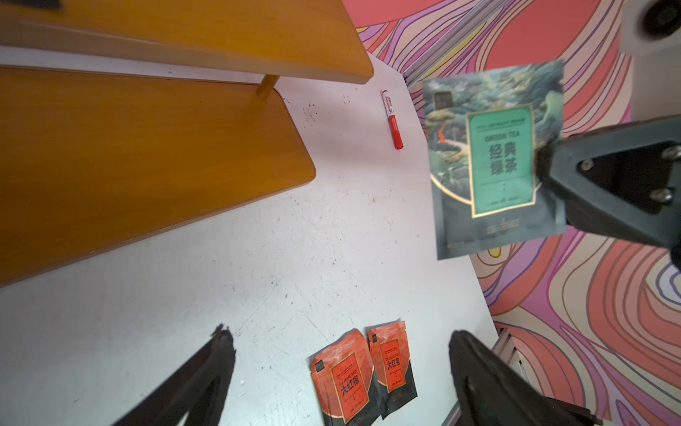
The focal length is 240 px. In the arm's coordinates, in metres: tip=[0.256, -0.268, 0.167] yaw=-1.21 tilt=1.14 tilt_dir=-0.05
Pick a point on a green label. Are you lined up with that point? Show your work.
Green label: at (500, 130)
Where the gripper would land if lowered vertically: (219, 349)
Error right in the picture ≈ 0.047 m
Error up in the picture ≈ 0.088 m
Picture right, in the arm's axes = (cos(yaw), sin(yaw)) = (cos(-1.21), sin(-1.21)) = (0.353, -0.936)
Picture up, in the arm's axes = (-sin(yaw), cos(yaw)) = (0.936, 0.353)
Move = error right × picture right + error up × picture up = 0.047 × (0.353, -0.936) + 0.088 × (0.936, 0.353) = (0.099, -0.013) m
New position = tip + move = (0.256, -0.268) + (0.099, -0.013) = (0.355, -0.281) m
Distance to move = √(0.099² + (-0.013)²) = 0.100 m
Lined up (within 0.02 m)? 0.100 ≥ 0.02, so no
